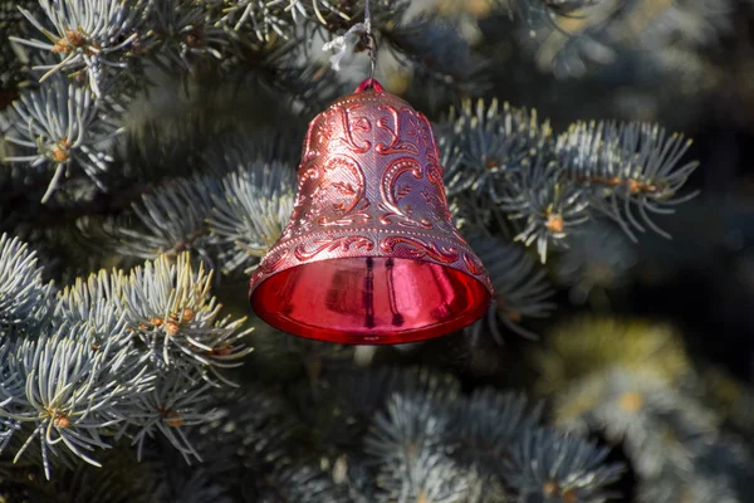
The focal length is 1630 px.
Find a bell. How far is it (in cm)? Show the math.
Pixel: (370, 233)
Opposite edges: (370, 79), (370, 343)
Size in pixels = 343 − 79 = 264 px
Physical size ≈ 7.0 cm
Depth = focal length × physical size / size in pixels = 1630 × 7.0 / 264 = 43.2 cm
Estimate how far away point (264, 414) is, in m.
0.500
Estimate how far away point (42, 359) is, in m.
0.390
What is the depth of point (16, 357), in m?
0.396
